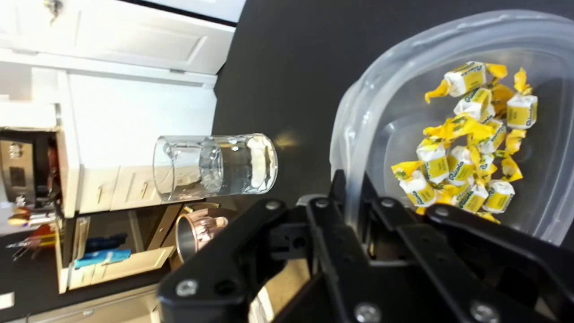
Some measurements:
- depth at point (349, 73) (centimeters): 36.9
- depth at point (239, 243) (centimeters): 10.3
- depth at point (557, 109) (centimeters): 19.1
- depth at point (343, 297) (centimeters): 7.3
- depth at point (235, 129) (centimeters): 58.9
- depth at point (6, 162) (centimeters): 259.6
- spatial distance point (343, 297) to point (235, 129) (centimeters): 53.4
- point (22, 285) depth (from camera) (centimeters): 369.6
